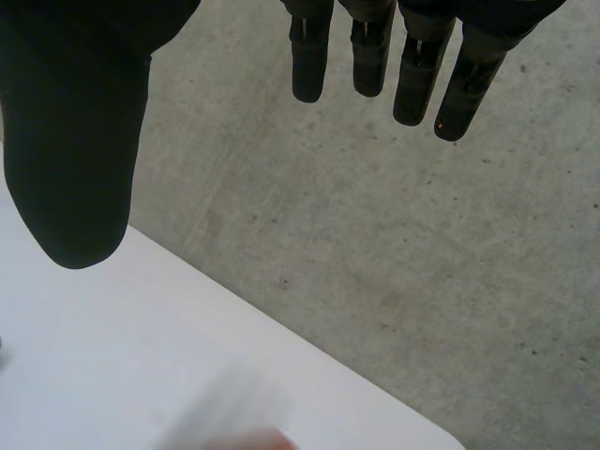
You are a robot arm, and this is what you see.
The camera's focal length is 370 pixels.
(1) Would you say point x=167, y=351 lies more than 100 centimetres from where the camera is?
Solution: No
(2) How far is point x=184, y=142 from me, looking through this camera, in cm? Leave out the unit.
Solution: 71.9
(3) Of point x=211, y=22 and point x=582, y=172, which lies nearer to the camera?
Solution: point x=582, y=172
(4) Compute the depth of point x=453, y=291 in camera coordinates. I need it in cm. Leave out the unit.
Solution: 64.5
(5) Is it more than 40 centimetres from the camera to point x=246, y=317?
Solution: Yes
